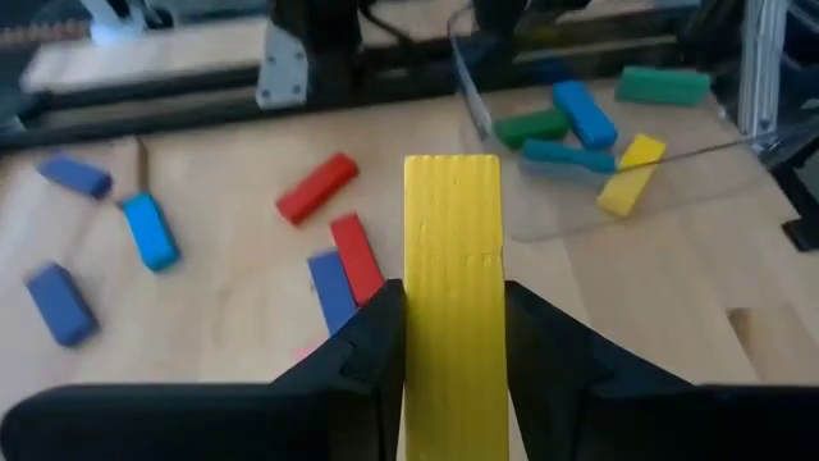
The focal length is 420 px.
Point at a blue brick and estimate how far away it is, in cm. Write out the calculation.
Position in the image: (155, 241)
Opposite edges: (135, 238), (166, 224)
Size in pixels = sqrt((166 - 135)^2 + (238 - 224)^2) = 34 px
True size: about 2.7 cm
Depth = focal length * true size / size in pixels = 420 * 2.7 / 34 = 33.4 cm
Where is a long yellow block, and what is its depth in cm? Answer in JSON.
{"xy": [456, 421], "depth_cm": 9.0}
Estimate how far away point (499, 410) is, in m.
0.090
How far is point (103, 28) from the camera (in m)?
2.005
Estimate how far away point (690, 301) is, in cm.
29.6
